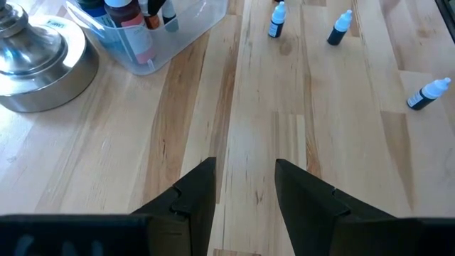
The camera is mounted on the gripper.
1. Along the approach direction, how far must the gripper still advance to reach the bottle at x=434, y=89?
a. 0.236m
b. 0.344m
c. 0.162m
c.
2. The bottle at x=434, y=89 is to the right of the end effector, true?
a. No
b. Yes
b.
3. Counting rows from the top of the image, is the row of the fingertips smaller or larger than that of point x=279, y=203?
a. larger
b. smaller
b.
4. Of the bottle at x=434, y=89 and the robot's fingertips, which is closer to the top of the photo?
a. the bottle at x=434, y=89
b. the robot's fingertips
a.
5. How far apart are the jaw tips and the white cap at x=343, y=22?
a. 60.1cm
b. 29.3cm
b.
